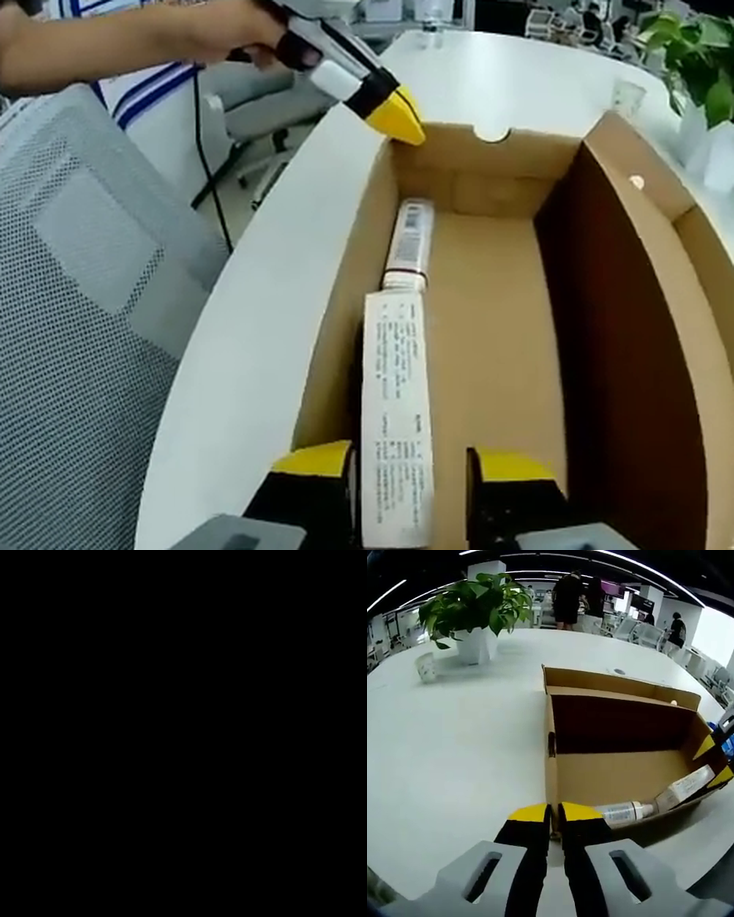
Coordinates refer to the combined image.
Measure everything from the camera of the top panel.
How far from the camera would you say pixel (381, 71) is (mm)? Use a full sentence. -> The distance from the camera to pixel (381, 71) is 221 millimeters.
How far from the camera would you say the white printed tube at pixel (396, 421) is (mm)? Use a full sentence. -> The distance from the camera to the white printed tube at pixel (396, 421) is 119 millimeters.
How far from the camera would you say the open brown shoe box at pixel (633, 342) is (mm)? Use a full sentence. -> The distance from the camera to the open brown shoe box at pixel (633, 342) is 129 millimeters.
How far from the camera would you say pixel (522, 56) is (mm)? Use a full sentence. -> The distance from the camera to pixel (522, 56) is 778 millimeters.
